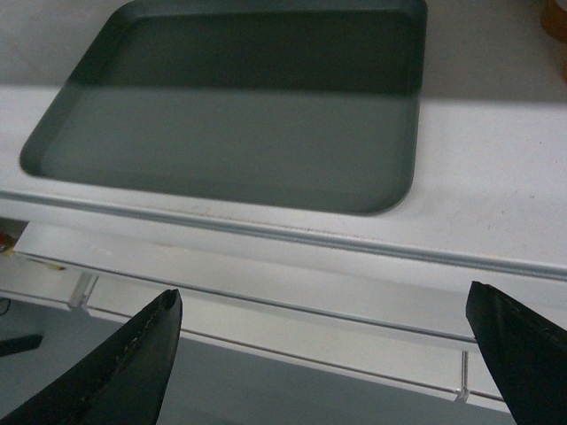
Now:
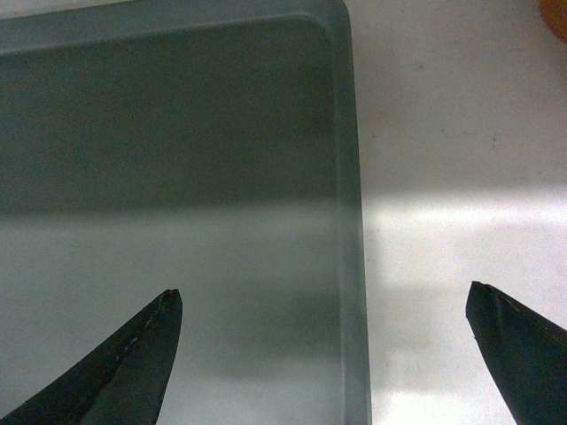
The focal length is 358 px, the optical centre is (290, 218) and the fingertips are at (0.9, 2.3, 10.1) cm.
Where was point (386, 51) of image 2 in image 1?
[445, 33]
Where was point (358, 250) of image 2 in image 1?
[415, 117]
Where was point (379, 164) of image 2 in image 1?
[433, 84]
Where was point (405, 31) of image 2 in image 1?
[458, 23]
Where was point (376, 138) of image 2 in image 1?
[432, 72]
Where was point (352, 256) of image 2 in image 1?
[412, 119]
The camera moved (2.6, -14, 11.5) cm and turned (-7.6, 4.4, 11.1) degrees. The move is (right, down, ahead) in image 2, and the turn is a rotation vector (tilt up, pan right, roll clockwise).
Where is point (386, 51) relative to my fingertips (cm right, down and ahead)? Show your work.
In image 1: (445, 33)
Lens distortion: small
Corrected for the turn = (445, 33) rotated by (7.6, -4.4, -11.1) degrees = (380, -52)
Shift in y = -52 - 51 = -103 px
Pixels from centre = -52 - 218 = -270 px
Depth = (focal length × move down - pixels from centre × move ahead) / shift = (358 × (-14) - (-270) × 11.5) / (-103) = (-5012 - (-3105)) / (-103) = -1907 / (-103) = 18.5 cm
Right of the camera = (x - centre x) × depth / focal length = (386 - 290) × 18.5 / 358 = 5.0 cm
Down from the camera = (y - centre y) × depth / focal length = (51 - 218) × 18.5 / 358 = -8.6 cm
From the fingertips = (right, down, depth) - fingertips = (5.0, -8.6, 18.5) - (0.9, 2.3, 10.1) = (4.1, -10.9, 8.4) cm
Between the fingers? no
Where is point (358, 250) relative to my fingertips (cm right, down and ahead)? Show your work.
In image 1: (415, 117)
Lens distortion: small
Corrected for the turn = (415, 117) rotated by (7.6, -4.4, -11.1) degrees = (364, 46)
Shift in y = 46 - 250 = -204 px
Pixels from centre = 46 - 218 = -172 px
Depth = (focal length × move down - pixels from centre × move ahead) / shift = (358 × (-14) - (-172) × 11.5) / (-204) = (-5012 - (-1978)) / (-204) = -3034 / (-204) = 14.9 cm
Right of the camera = (x - centre x) × depth / focal length = (358 - 290) × 14.9 / 358 = 2.8 cm
Down from the camera = (y - centre y) × depth / focal length = (250 - 218) × 14.9 / 358 = 1.3 cm
From the fingertips = (right, down, depth) - fingertips = (2.8, 1.3, 14.9) - (0.9, 2.3, 10.1) = (1.9, -1.0, 4.8) cm
Between the fingers? no
